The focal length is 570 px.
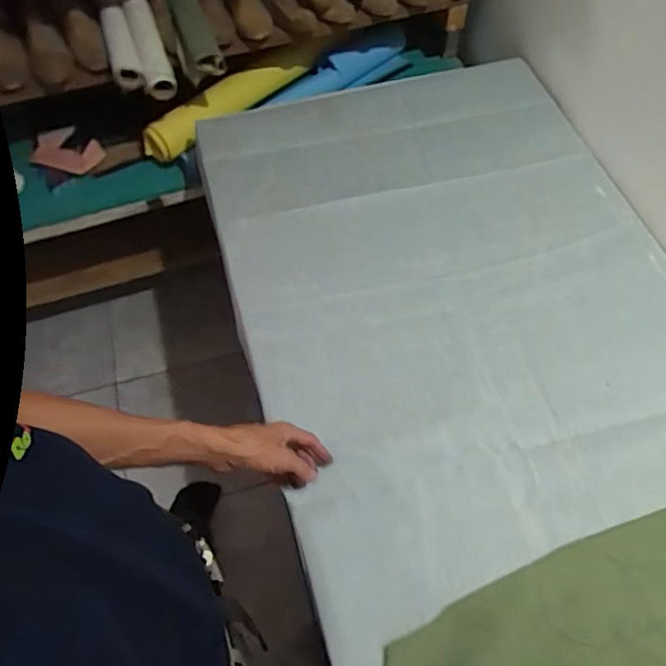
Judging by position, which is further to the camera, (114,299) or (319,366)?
(114,299)

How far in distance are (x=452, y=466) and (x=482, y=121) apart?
69.2 cm

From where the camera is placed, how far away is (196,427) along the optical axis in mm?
623

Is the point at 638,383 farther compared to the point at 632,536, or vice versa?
the point at 638,383

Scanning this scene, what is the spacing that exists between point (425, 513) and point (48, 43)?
1070 millimetres

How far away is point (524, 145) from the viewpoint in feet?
3.546

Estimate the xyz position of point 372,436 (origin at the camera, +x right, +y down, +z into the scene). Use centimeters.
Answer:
(5.6, 14.5, 80.9)

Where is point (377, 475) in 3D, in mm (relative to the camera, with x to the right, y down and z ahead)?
(61, 193, 778)

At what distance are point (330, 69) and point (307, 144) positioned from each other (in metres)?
0.387

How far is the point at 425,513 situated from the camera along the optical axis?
0.748 m

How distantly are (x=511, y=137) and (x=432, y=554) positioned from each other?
0.775m

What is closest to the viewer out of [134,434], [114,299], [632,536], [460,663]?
[134,434]

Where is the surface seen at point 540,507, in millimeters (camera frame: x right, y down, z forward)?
(269, 226, 745)

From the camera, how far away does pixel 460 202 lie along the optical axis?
0.997 m

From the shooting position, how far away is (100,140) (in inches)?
52.01

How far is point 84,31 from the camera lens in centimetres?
109.5

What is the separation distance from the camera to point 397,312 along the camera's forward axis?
896 millimetres

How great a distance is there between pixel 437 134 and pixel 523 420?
1.960ft

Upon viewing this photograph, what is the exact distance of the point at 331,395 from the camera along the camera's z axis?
0.842 metres

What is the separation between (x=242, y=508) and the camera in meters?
1.511

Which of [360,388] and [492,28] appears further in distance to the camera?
[492,28]

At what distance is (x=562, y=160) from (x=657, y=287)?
29.2 cm

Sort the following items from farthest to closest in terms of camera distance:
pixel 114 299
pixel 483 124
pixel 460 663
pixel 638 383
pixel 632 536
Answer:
pixel 114 299
pixel 483 124
pixel 638 383
pixel 632 536
pixel 460 663
